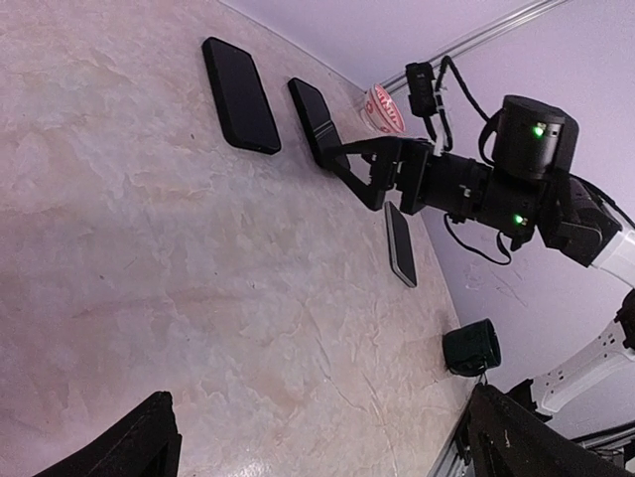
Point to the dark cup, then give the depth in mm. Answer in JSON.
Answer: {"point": [471, 350], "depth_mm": 533}
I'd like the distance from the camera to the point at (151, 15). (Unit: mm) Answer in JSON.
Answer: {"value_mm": 288}
